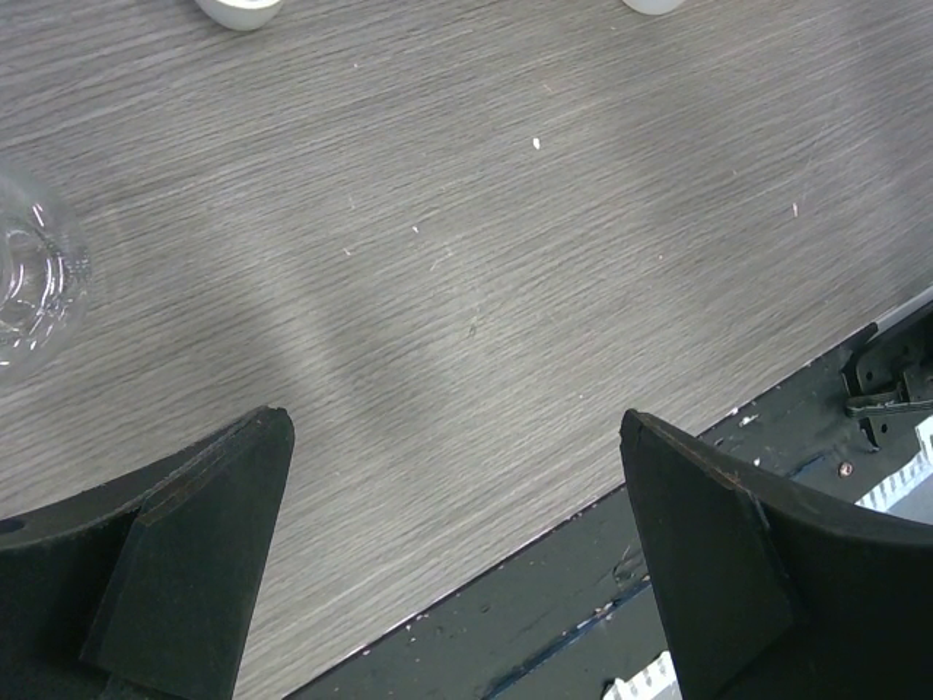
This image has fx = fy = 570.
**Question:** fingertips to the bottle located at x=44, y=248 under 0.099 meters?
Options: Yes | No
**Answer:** No

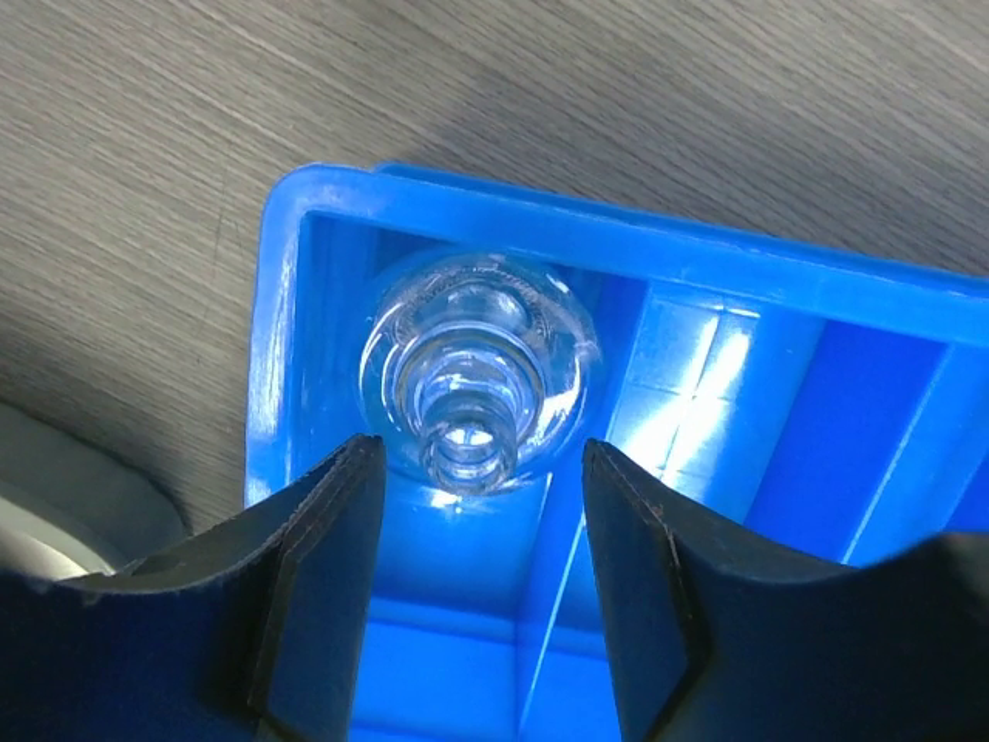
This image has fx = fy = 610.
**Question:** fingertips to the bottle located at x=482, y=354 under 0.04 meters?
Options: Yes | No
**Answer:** Yes

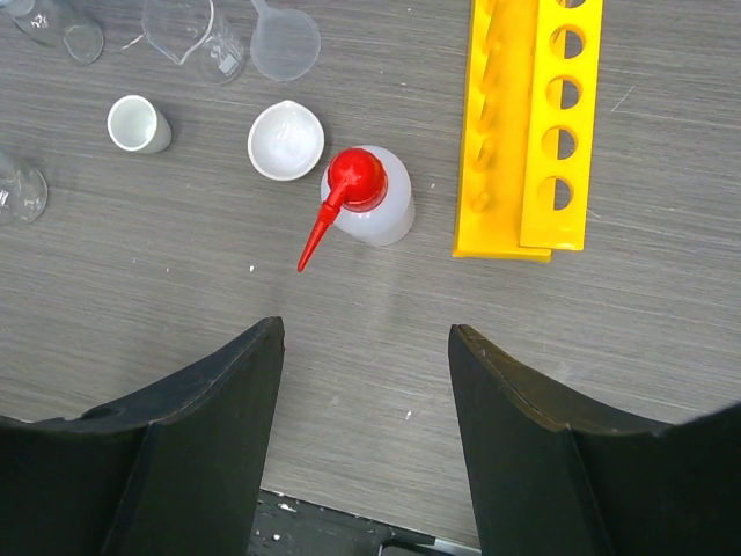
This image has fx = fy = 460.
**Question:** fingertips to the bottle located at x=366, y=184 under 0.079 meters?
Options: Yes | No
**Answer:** No

